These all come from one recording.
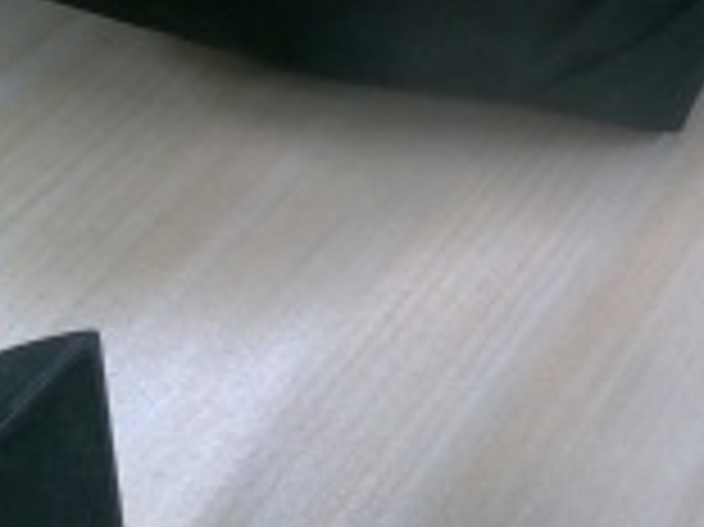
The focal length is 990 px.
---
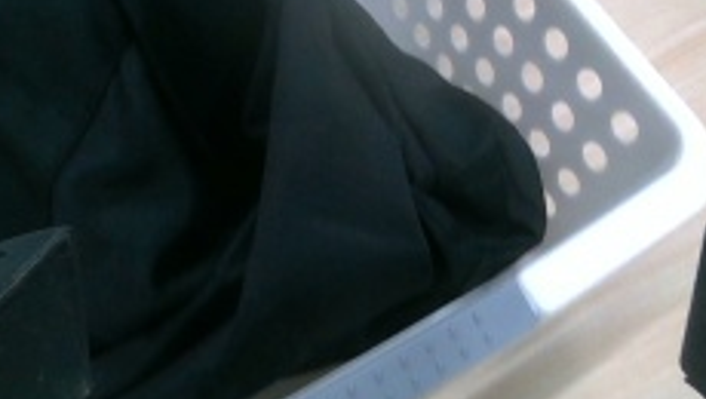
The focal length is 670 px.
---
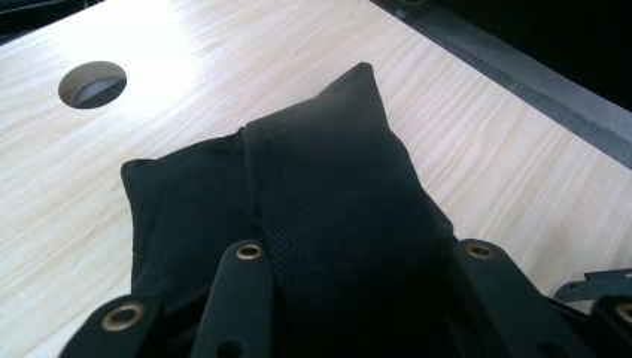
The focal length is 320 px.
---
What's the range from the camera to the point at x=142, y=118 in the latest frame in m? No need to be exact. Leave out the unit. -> 0.24
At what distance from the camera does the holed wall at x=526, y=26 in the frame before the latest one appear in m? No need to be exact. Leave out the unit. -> 0.20
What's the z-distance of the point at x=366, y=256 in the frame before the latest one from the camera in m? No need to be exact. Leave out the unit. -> 0.16
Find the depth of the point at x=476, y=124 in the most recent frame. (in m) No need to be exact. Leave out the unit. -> 0.26
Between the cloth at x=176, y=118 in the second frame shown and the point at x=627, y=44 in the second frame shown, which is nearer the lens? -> cloth at x=176, y=118 in the second frame shown
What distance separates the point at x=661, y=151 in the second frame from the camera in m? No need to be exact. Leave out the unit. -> 0.17
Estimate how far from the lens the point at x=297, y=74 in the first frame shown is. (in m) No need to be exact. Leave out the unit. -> 0.17
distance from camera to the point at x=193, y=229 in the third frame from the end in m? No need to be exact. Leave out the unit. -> 0.15
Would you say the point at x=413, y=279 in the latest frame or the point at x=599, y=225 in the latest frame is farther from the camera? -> point at x=599, y=225 in the latest frame
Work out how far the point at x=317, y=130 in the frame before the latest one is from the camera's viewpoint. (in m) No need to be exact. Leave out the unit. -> 0.16
